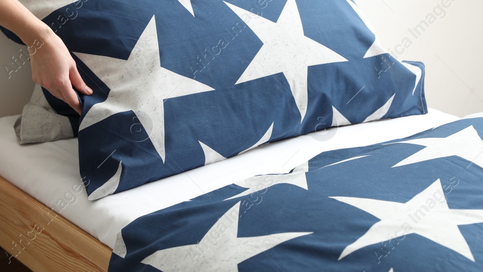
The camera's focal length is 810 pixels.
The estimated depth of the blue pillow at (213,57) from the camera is 137.3 centimeters.
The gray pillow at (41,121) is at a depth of 144.4 centimeters.
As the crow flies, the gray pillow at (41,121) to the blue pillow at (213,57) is 33.5 centimeters.
